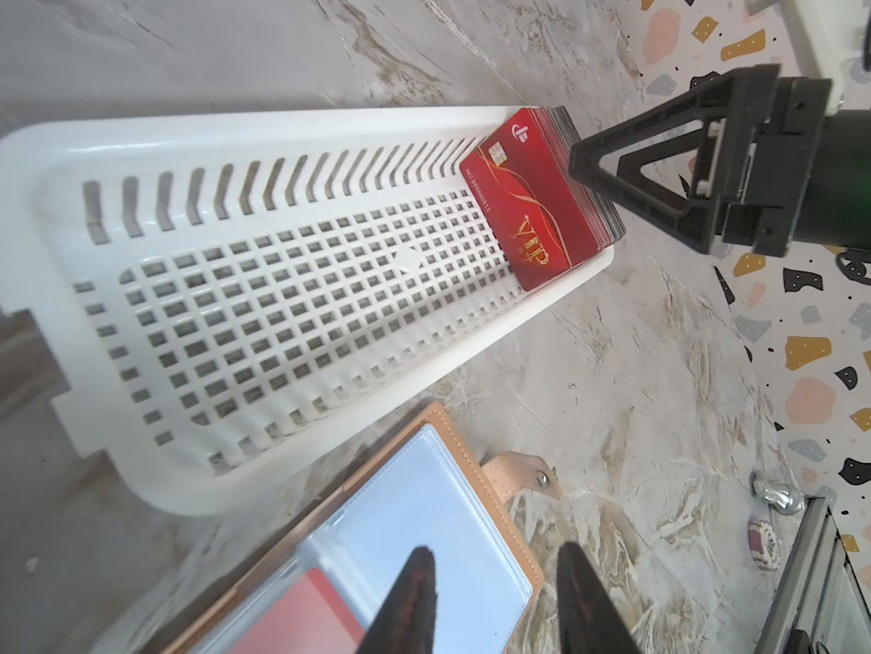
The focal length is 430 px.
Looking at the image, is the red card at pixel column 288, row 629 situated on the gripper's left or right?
Left.
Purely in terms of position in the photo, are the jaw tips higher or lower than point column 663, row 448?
In the photo, the jaw tips appear lower than point column 663, row 448.
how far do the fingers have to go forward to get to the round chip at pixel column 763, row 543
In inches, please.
That'd be 7.9 inches.
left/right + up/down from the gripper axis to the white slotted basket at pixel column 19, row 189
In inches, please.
Move 4.6 inches left and 2.7 inches up.
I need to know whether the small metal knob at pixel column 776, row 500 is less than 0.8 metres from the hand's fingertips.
yes
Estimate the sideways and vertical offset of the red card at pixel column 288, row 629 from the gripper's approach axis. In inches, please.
The in-plane displacement from the gripper axis to the red card at pixel column 288, row 629 amounts to 2.8 inches left and 2.5 inches down.
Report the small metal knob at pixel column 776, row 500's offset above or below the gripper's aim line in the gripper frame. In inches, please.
It's 9.7 inches down in the gripper's frame.
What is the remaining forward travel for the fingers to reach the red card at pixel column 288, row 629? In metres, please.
0.025 metres forward.
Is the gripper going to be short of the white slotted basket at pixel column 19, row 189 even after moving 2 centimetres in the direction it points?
yes
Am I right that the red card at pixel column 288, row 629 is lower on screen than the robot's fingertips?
Yes.
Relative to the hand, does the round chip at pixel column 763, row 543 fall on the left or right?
Right, judging by the image.
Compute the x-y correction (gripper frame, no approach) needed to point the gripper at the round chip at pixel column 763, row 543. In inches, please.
Move the gripper 9.4 inches right and 9.9 inches down.
